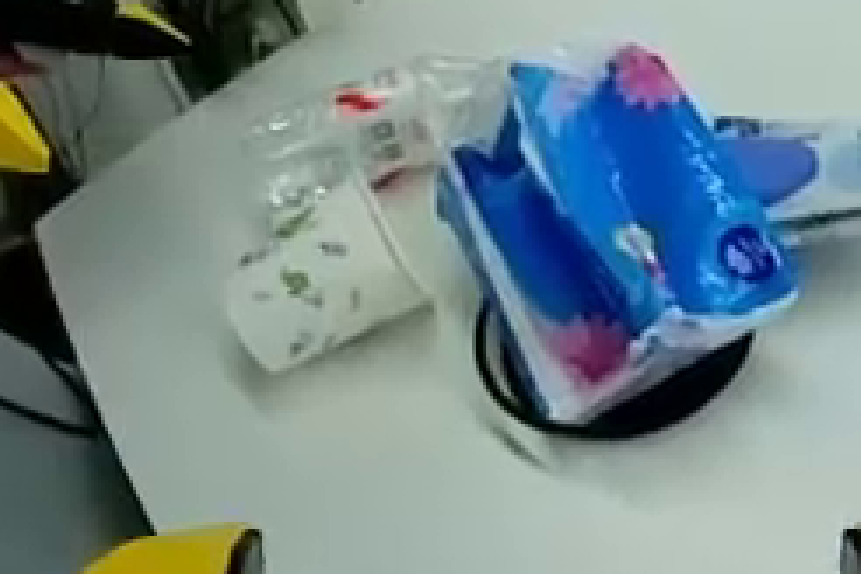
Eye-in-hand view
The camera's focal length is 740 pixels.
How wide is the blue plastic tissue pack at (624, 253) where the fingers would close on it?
11.1 cm
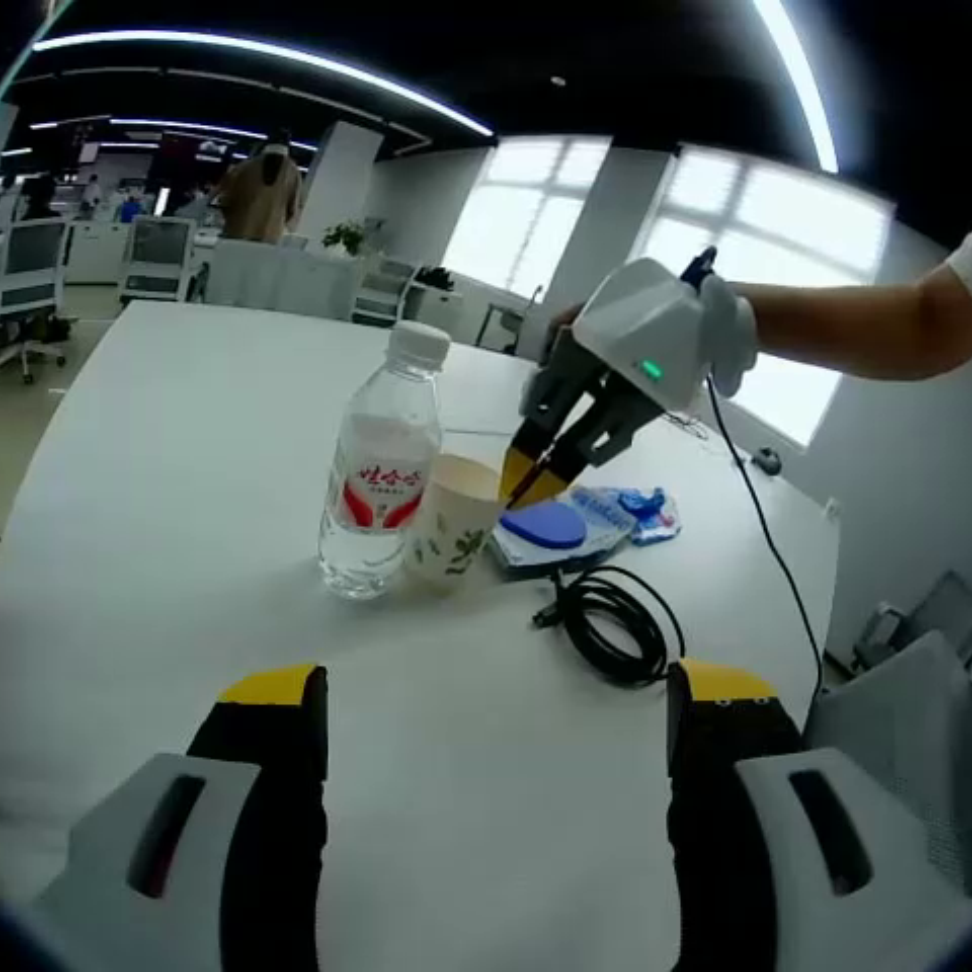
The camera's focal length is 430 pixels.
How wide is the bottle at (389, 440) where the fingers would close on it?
5.2 cm
